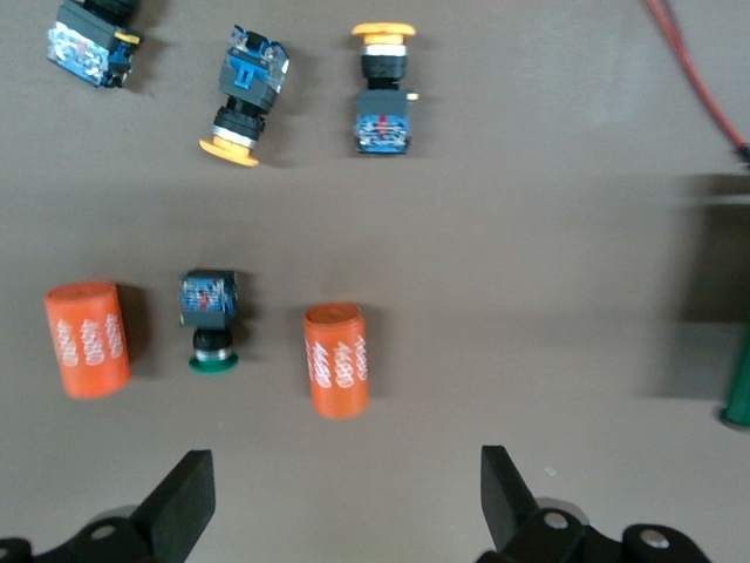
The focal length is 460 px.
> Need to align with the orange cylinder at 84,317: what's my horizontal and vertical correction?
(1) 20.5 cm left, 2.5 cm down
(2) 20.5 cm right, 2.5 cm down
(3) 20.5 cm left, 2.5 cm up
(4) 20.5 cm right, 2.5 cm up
3
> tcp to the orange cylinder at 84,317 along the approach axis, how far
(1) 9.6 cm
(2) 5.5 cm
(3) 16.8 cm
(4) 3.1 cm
3
